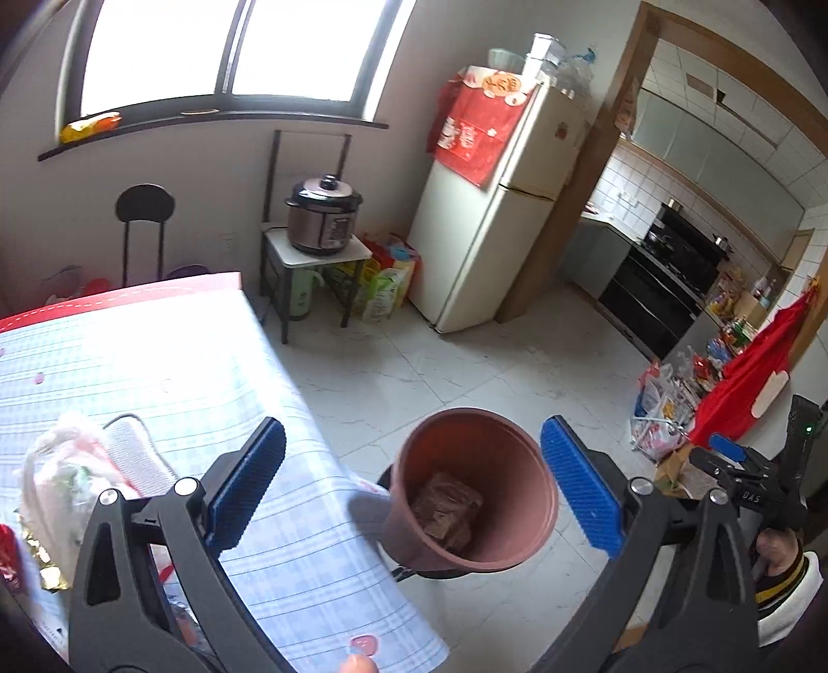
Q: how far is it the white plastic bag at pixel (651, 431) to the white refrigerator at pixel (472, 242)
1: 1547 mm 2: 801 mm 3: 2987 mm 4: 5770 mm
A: 1
